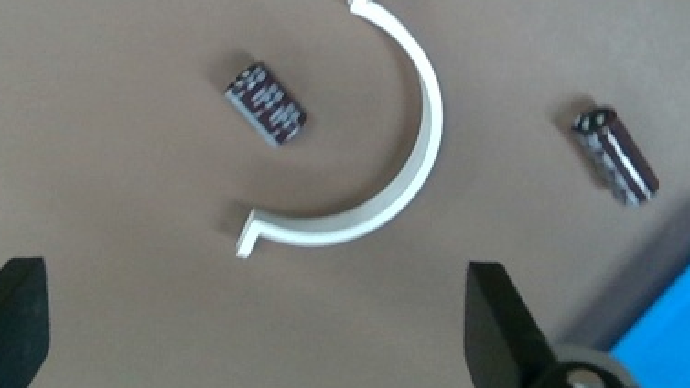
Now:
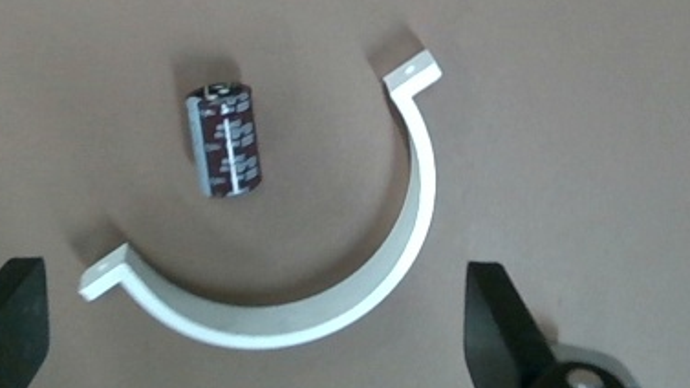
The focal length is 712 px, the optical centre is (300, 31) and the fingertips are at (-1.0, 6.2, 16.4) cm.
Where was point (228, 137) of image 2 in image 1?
[264, 101]
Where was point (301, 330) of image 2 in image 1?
[396, 200]
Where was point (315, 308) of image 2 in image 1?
[400, 180]
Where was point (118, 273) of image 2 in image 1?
[254, 229]
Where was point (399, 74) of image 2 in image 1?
out of view
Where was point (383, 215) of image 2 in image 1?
[408, 92]
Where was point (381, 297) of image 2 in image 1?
[435, 148]
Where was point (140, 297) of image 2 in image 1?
[279, 237]
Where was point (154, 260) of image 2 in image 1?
[278, 208]
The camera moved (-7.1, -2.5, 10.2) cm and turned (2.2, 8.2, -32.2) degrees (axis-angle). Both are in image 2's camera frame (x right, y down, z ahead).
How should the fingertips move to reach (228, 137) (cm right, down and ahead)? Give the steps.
Same point in image 1: (264, 101)
Lens distortion: small
Without the rotation = (264, 101) rotated by (-2.2, -8.2, 32.2) degrees = (125, 70)
Shift in x = 125 − 228 = -103 px
Pixels from centre = 125 − 300 = -175 px
Depth = (focal length × move right − pixels from centre × move ahead) / shift = (712 × (-7.1) − (-175) × 10.2) / (-103) = (-5055.2 − (-1785)) / (-103) = -3270.2 / (-103) = 31.7 cm
Right of the camera = (x − centre x) × depth / focal length = (228 − 300) × 31.7 / 712 = -3.2 cm
Down from the camera = (y − centre y) × depth / focal length = (137 − 31) × 31.7 / 712 = 4.7 cm
From the fingertips = (right, down, depth) − fingertips = (-3.2, 4.7, 31.7) − (-1.0, 6.2, 16.4) = (-2.2, -1.5, 15.3) cm
Is that point where the fingertips would close? no
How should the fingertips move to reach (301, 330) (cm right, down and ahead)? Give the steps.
Same point in image 1: (396, 200)
Lens distortion: small
Without the rotation = (396, 200) rotated by (-2.2, -8.2, 32.2) degrees = (186, 225)
Shift in x = 186 − 301 = -115 px
Pixels from centre = 186 − 300 = -114 px
Depth = (focal length × move right − pixels from centre × move ahead) / shift = (712 × (-7.1) − (-114) × 10.2) / (-115) = (-5055.2 − (-1162.8)) / (-115) = -3892.4 / (-115) = 33.8 cm
Right of the camera = (x − centre x) × depth / focal length = (301 − 300) × 33.8 / 712 = 0.0 cm
Down from the camera = (y − centre y) × depth / focal length = (330 − 31) × 33.8 / 712 = 14.2 cm
From the fingertips = (right, down, depth) − fingertips = (0.0, 14.2, 33.8) − (-1.0, 6.2, 16.4) = (1.0, 8.0, 17.4) cm
Is that point where the fingertips would close? no
